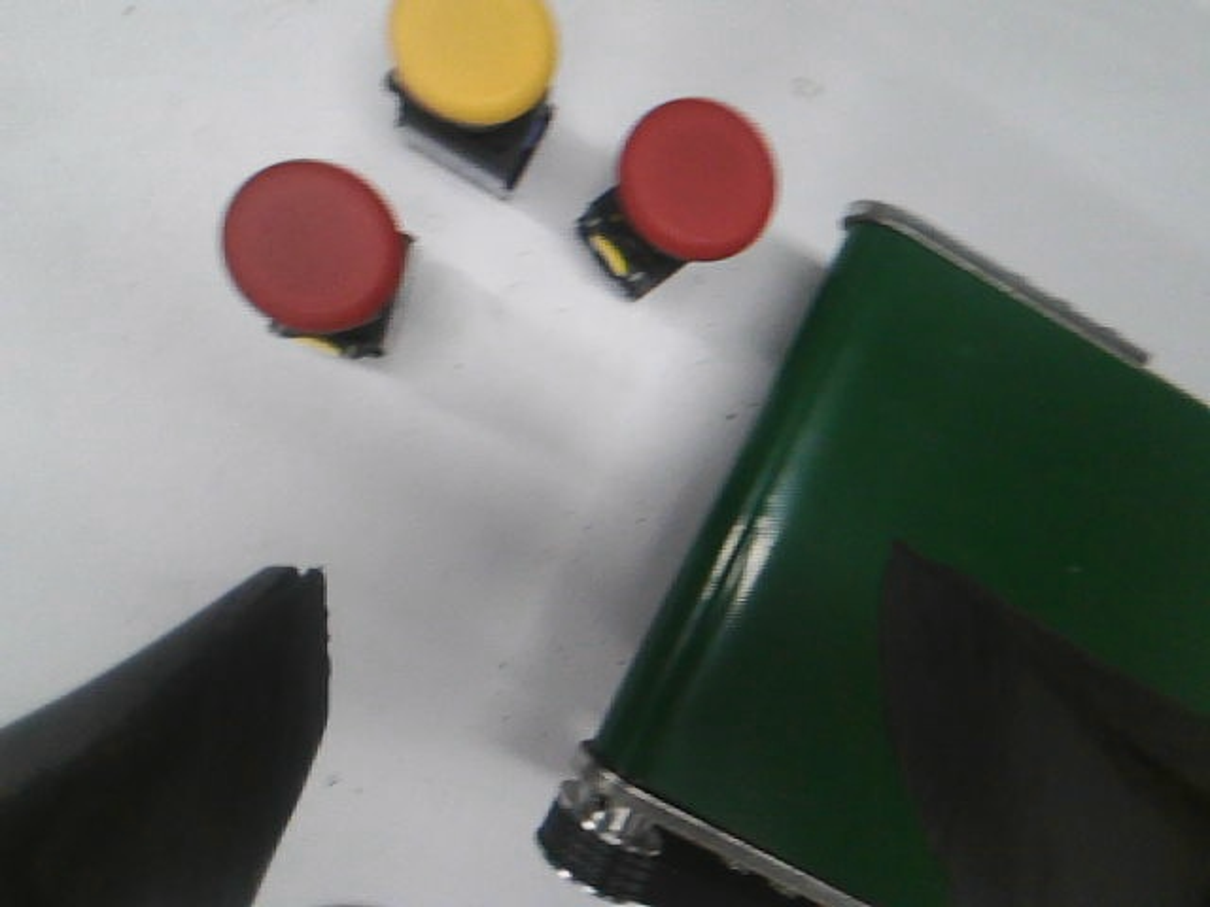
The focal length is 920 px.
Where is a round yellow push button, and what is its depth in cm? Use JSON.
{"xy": [473, 57], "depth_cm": 20.9}
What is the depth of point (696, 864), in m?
0.226
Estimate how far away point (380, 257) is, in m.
0.204
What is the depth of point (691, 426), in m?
0.290
